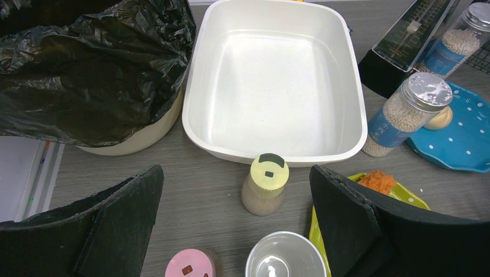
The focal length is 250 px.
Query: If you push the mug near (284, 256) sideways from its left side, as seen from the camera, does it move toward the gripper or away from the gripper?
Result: Away from the gripper.
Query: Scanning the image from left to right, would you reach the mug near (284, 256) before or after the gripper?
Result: After.
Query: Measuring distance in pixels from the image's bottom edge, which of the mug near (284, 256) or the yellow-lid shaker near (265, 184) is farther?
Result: The yellow-lid shaker.
